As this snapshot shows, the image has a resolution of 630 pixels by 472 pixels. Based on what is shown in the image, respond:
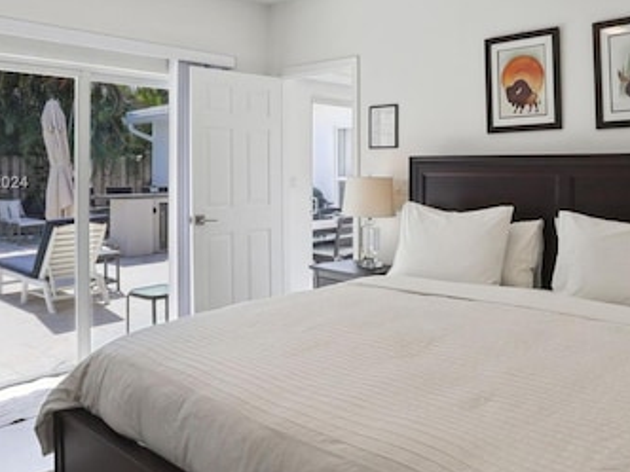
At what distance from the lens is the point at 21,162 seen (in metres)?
3.97

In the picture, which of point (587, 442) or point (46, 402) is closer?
point (587, 442)

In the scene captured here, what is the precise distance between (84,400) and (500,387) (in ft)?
4.78

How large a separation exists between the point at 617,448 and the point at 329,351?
3.12ft

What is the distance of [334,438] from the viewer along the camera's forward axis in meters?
1.41

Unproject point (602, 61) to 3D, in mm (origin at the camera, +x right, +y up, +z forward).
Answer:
(1547, 939, 2955)

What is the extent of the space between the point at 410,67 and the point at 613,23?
1.37 metres

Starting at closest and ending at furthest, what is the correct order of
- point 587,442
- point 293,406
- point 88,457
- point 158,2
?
point 587,442, point 293,406, point 88,457, point 158,2

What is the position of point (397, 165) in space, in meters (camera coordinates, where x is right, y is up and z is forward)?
(0.58, 0.49, 4.05)

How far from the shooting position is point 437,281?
3062mm

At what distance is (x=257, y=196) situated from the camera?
15.5ft

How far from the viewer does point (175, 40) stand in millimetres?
4334

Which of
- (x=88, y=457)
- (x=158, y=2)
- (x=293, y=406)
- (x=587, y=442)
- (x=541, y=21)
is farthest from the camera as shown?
(x=158, y=2)

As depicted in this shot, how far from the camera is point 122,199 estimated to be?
14.6 ft

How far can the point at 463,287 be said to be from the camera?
9.45ft

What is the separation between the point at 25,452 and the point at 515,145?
9.80 ft

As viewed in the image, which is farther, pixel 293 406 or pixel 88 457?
pixel 88 457

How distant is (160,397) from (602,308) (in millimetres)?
1705

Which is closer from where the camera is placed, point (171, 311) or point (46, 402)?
point (46, 402)

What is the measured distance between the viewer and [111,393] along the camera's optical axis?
210 cm

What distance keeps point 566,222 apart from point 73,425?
2.23 metres

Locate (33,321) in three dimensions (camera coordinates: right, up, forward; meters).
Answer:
(-1.81, -0.53, 4.22)

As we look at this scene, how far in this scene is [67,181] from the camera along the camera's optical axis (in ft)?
13.4
